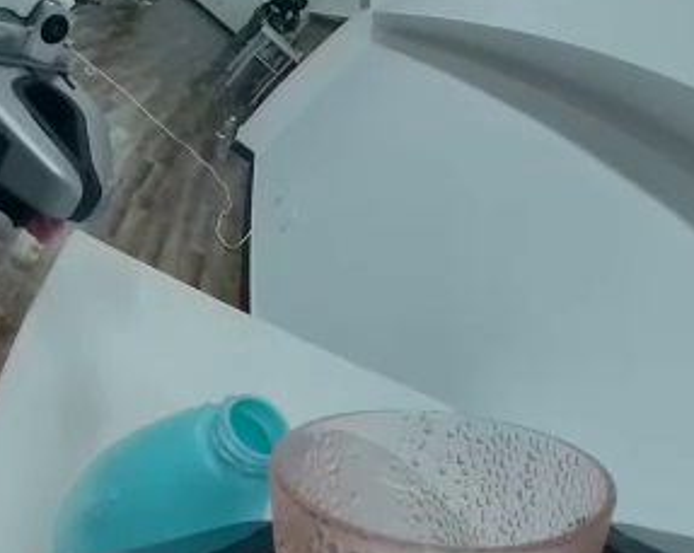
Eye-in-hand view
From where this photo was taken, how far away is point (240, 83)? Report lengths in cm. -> approx. 454.4 cm
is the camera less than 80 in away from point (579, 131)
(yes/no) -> yes
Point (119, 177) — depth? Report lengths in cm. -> approx. 180.4 cm
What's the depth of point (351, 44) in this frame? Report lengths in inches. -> approx. 110.2 in
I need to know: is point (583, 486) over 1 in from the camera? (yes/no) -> yes
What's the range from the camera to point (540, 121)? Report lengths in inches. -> approx. 36.9 in
